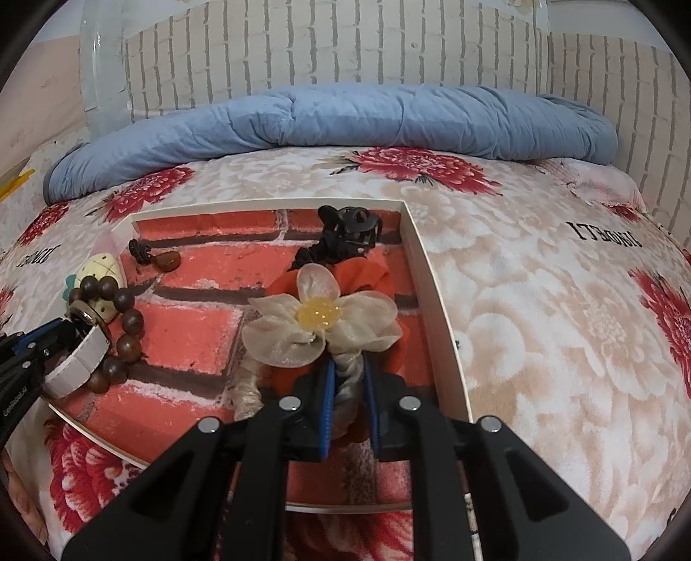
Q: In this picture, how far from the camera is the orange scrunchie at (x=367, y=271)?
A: roughly 14.4 centimetres
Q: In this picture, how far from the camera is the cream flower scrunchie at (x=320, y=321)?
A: roughly 10.6 centimetres
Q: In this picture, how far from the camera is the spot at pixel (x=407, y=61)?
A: roughly 70.2 centimetres
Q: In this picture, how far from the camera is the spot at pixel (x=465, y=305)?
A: roughly 18.3 centimetres
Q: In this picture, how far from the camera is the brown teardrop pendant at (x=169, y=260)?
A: roughly 20.9 centimetres
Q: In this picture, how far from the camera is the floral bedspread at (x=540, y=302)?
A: roughly 17.6 centimetres
